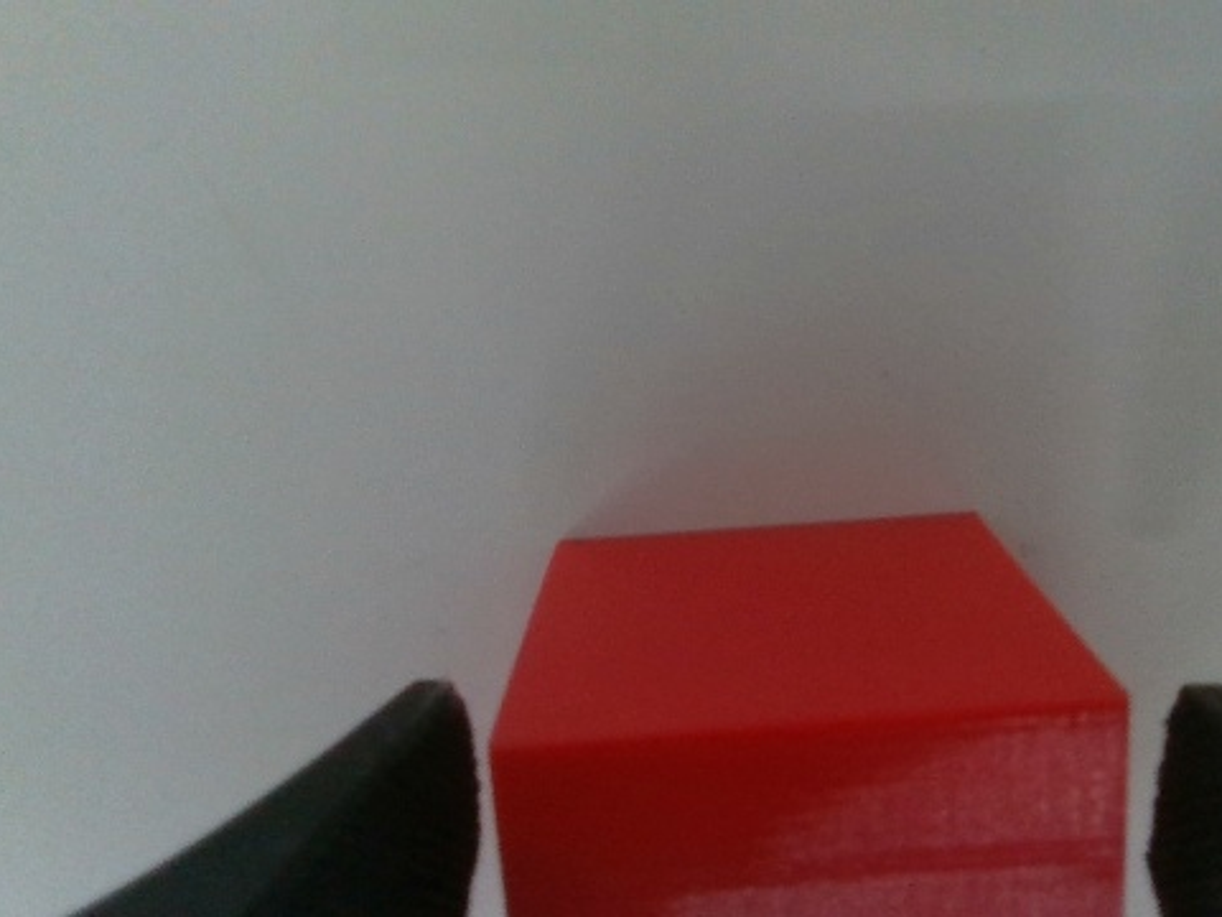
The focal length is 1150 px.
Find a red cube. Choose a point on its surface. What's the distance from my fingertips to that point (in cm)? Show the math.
Where the fingertips would meet: pixel (813, 774), depth ≈ 11.9 cm
Red cube: pixel (798, 689), depth ≈ 9.8 cm
Forward = object depth − fingertip depth = 9.8 − 11.9 = -2.1 cm
Right of the fingertips ≈ -0.3 cm
Down from the fingertips ≈ -1.3 cm
Straight-line distance = √(forward² + right² + down²) = √((-2.1)² + (-0.3)² + (-1.3)²) = 2.5 cm
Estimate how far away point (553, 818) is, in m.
0.092
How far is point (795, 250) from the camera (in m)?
0.136
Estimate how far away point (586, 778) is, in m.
0.091
